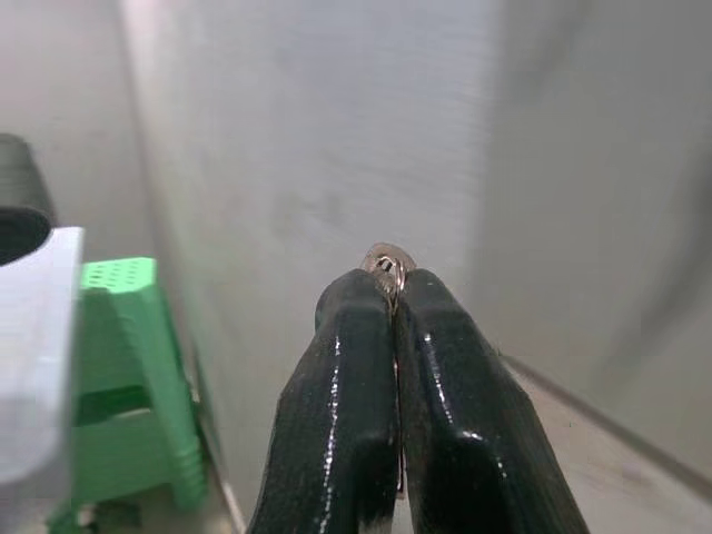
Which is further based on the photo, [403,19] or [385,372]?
[403,19]

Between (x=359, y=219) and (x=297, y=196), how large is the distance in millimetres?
113

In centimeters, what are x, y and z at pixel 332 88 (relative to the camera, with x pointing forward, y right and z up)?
(30.3, -1.7, 11.9)

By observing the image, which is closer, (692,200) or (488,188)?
(692,200)

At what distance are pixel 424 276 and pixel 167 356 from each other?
91.8cm

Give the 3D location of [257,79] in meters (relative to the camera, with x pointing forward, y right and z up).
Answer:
(0.435, -0.097, 0.179)

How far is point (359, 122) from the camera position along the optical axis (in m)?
0.279

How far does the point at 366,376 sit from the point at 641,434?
0.443 ft

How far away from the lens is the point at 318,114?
0.328 m

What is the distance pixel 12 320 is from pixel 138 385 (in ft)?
1.192

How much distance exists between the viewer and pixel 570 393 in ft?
0.568

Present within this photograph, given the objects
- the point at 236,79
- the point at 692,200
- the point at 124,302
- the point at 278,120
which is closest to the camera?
the point at 692,200

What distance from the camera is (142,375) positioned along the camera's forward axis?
0.884 m

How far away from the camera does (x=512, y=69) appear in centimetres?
16.9

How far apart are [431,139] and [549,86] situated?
0.072m

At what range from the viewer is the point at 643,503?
0.513 ft

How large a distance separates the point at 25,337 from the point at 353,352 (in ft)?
1.958

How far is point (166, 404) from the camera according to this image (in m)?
0.906

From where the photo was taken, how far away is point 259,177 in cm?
48.1

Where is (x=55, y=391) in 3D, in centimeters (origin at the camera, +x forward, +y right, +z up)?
(41.1, -27.7, -11.5)

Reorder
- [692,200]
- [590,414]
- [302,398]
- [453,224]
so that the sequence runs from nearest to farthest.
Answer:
1. [302,398]
2. [692,200]
3. [590,414]
4. [453,224]

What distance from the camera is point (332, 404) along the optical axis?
60mm

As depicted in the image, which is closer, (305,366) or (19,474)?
(305,366)
